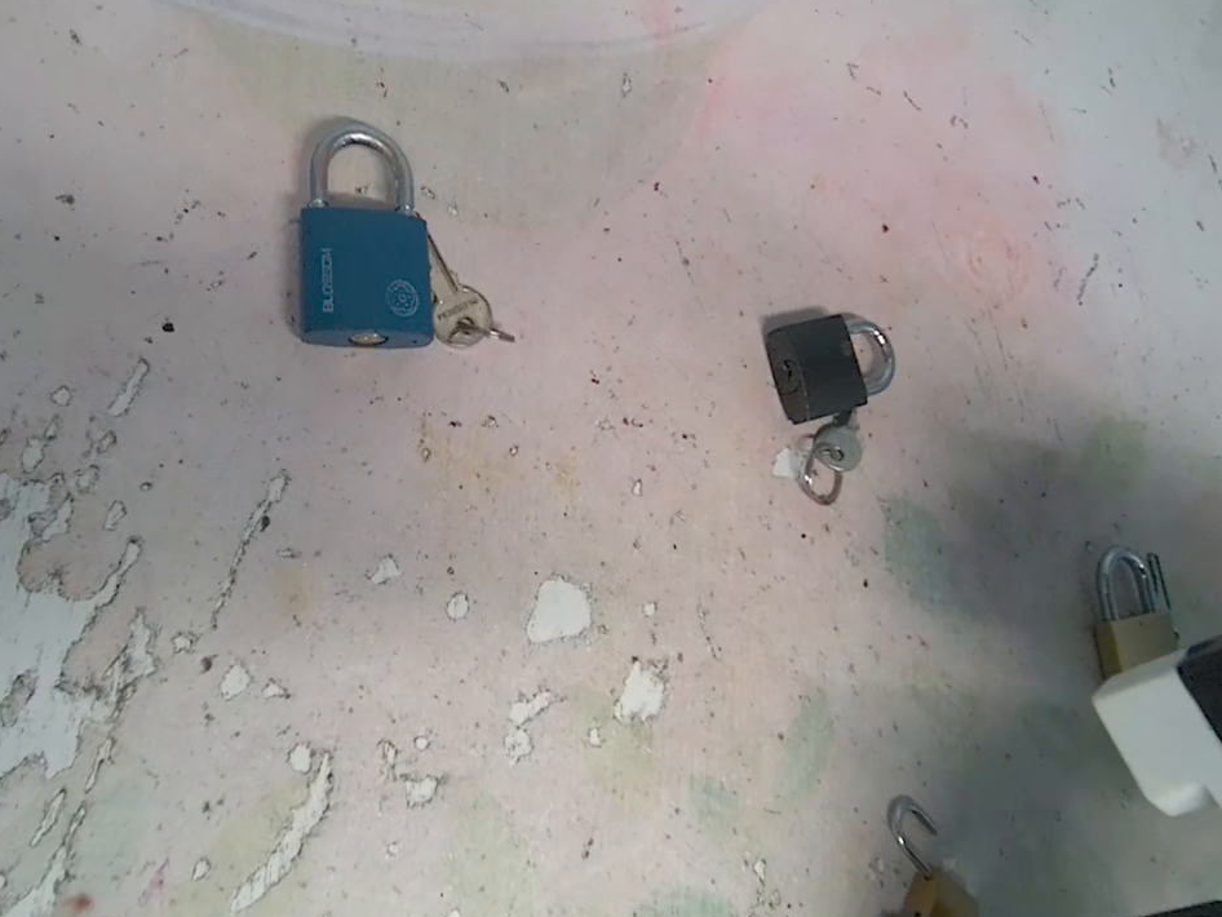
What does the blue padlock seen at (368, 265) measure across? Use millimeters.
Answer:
36
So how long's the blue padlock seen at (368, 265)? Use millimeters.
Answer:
67
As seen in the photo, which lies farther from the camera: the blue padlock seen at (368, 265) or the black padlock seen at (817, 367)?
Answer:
black padlock
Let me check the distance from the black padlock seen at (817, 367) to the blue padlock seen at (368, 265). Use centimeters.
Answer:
15.8
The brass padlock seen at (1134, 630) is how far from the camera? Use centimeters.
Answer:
33.4
